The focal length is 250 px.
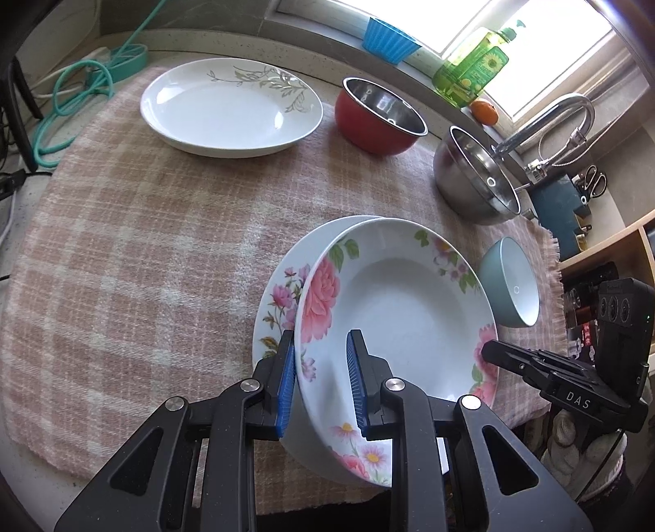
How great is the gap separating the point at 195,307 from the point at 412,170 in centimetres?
28.6

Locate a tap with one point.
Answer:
(549, 119)

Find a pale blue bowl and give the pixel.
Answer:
[511,282]

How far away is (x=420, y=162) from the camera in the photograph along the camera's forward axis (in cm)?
30.8

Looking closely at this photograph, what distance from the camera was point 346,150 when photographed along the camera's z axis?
0.249 metres

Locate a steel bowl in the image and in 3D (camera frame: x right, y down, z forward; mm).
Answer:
(477, 175), at (166, -104, 221)

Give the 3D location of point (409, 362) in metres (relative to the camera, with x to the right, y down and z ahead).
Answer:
(0.062, 0.065, 0.164)

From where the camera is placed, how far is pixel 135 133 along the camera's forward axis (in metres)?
0.156

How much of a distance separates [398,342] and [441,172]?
0.220 meters

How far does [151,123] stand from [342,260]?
0.176 metres

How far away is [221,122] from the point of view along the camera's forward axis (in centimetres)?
19.7

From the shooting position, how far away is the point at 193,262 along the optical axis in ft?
0.495

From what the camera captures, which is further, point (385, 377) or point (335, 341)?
point (335, 341)

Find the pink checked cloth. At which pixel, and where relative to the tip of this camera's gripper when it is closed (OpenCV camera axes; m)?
[143, 245], offset (-0.122, -0.053, 0.009)

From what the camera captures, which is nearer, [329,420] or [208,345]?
[329,420]

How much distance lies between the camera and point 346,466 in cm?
9.0

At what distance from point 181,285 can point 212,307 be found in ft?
0.082

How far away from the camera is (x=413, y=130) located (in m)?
0.255

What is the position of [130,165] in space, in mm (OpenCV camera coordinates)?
(-158, -87, 148)

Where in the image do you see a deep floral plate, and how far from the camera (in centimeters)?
(392, 310), 17.1 centimeters

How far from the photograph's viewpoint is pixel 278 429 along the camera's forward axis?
0.063 m

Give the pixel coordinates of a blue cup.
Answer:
[389,39]

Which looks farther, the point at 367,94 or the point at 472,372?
the point at 367,94
